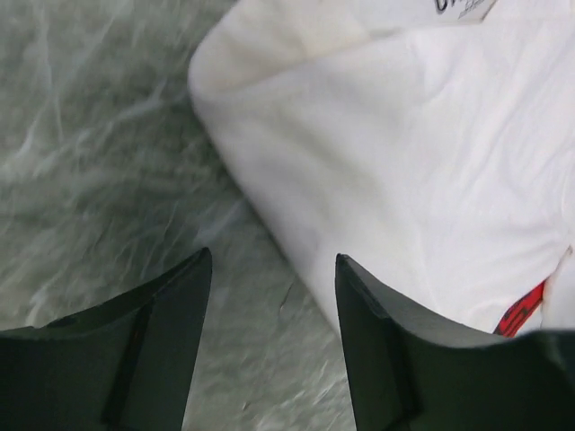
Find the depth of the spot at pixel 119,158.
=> 11.9 cm
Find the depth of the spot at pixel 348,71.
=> 15.4 cm
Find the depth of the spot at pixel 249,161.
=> 14.4 cm
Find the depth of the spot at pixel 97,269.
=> 12.9 cm
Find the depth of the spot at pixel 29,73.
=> 9.9 cm
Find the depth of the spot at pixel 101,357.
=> 6.4 cm
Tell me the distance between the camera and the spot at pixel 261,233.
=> 16.3 cm
